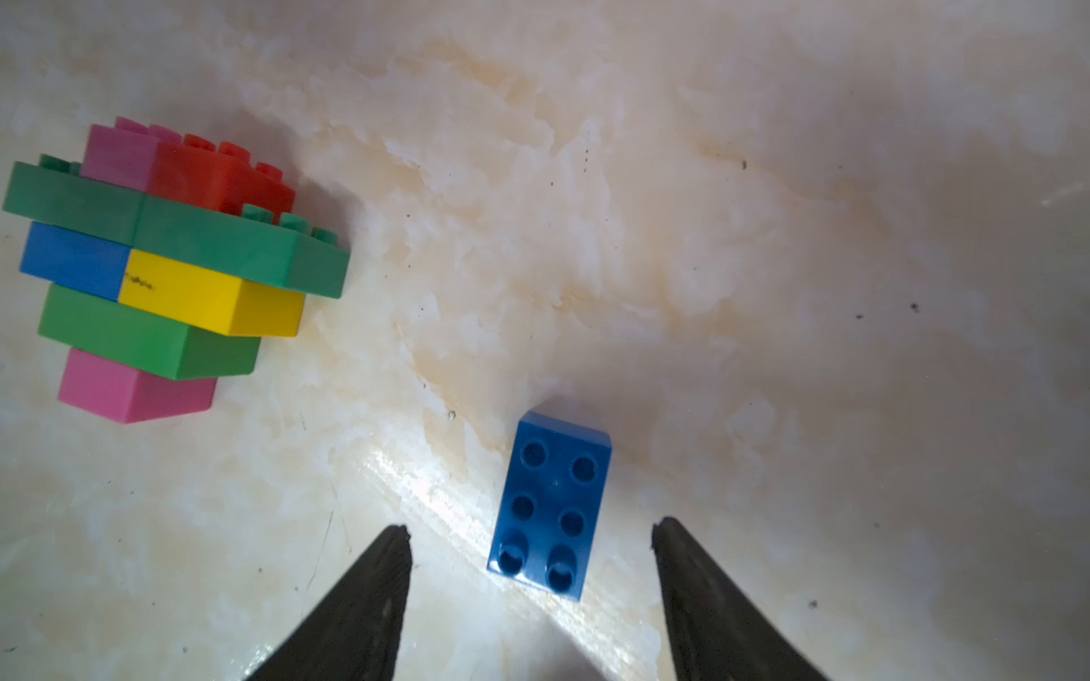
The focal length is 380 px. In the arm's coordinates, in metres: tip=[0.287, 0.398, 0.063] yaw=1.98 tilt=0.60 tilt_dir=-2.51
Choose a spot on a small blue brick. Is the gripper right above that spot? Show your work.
Small blue brick: at (558, 469)
Going straight down, the gripper lands at: (548, 510)
Offset right in the image ≈ 0.003 m
Offset up in the image ≈ 0.012 m
Image right, in the arm's axes = (cos(yaw), sin(yaw)) = (cos(1.98), sin(1.98)) = (-0.398, 0.917)
Image up, in the arm's axes = (-sin(yaw), cos(yaw)) = (-0.917, -0.398)
Move = offset right × image right + offset up × image up = 0.003 × (-0.398, 0.917) + 0.012 × (-0.917, -0.398) = (-0.012, -0.002) m
Target = tip + move = (0.287, 0.398) + (-0.012, -0.002) = (0.275, 0.396) m
Length of the move = √((-0.012)² + (-0.002)²) = 0.012 m
Lined up (within 0.02 m)? 0.012 < 0.02, so yes
